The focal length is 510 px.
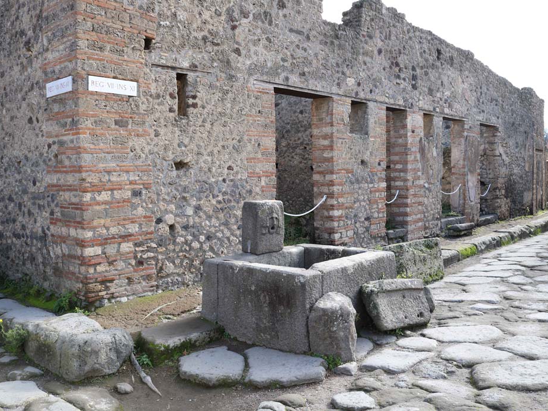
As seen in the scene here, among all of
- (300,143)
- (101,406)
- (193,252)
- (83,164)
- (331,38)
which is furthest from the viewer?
(300,143)

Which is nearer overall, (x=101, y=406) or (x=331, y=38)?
(x=101, y=406)

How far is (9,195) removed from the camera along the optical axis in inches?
251

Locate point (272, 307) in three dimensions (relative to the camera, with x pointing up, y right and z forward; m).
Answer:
(-0.82, -0.01, 4.14)

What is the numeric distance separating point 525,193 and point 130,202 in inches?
569

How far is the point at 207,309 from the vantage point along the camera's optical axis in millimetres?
4712

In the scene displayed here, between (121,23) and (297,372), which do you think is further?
(121,23)

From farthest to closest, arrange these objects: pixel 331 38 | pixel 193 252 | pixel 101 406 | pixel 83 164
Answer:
pixel 331 38
pixel 193 252
pixel 83 164
pixel 101 406

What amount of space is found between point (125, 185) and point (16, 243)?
6.55ft

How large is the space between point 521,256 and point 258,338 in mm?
5948

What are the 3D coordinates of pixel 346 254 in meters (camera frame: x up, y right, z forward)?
(-0.49, 0.73, 5.15)

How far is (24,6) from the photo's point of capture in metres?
5.79

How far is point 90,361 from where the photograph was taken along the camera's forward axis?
3.80 meters

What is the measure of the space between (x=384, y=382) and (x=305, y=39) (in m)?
5.46

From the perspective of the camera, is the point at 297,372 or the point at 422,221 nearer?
the point at 297,372

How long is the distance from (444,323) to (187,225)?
9.70 feet

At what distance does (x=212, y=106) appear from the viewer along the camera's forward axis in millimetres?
6223

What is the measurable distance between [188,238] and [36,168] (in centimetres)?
186

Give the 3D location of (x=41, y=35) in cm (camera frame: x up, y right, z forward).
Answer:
(180, -248, 545)

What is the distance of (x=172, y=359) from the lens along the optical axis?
414 cm

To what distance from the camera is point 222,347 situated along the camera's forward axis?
428cm

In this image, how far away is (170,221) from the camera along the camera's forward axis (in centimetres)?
576

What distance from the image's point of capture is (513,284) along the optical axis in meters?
6.43
